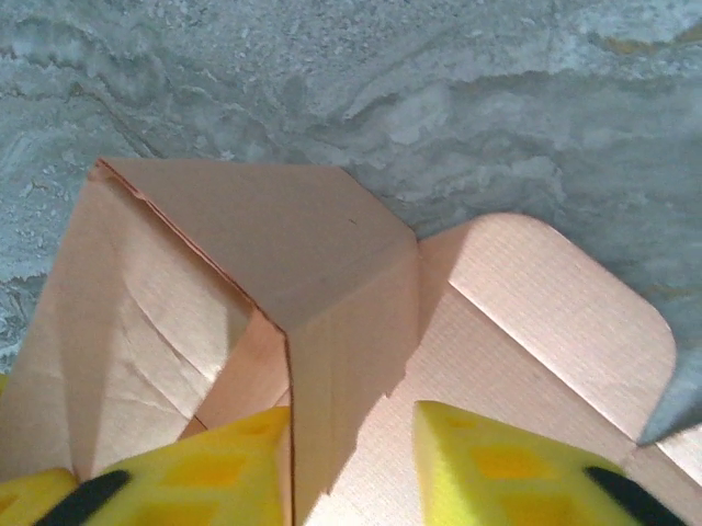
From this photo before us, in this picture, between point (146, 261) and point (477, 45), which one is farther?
point (477, 45)

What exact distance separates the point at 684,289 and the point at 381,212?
0.10 metres

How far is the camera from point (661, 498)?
13.6 centimetres

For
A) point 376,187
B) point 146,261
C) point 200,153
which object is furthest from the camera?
point 200,153

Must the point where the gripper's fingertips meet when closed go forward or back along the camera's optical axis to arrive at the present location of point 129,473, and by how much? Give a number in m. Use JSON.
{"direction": "back", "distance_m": 0.029}

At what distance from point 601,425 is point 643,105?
0.10 metres

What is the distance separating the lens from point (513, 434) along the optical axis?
75 millimetres

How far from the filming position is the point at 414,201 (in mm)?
154

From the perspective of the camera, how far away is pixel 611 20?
122 millimetres

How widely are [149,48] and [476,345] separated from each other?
0.615 ft

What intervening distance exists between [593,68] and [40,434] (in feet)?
0.61

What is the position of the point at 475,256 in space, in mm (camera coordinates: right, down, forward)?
(42, -2, 146)

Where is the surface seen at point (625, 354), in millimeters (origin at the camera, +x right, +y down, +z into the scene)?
(86, 29, 134)

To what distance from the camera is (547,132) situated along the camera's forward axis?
133mm

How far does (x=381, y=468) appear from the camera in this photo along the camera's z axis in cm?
17.6

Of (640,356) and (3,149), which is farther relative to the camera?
(3,149)

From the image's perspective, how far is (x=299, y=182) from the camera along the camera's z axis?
0.13m

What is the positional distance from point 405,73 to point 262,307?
0.11 metres

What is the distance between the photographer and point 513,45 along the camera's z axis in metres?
0.13

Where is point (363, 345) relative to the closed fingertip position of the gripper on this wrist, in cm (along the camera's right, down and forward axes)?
(0.2, -1.4, 1.8)

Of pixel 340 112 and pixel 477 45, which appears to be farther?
pixel 340 112

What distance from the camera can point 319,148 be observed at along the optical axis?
0.540 ft

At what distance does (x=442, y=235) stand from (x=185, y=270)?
0.09 metres

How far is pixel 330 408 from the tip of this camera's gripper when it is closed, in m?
0.008

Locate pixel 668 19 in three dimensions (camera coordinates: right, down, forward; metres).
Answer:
(0.087, -0.067, 0.117)

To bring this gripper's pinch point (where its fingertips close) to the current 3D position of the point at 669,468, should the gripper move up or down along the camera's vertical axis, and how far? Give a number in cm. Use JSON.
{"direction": "down", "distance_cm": 3.0}

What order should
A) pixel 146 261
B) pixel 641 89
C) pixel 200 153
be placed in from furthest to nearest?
pixel 200 153
pixel 641 89
pixel 146 261
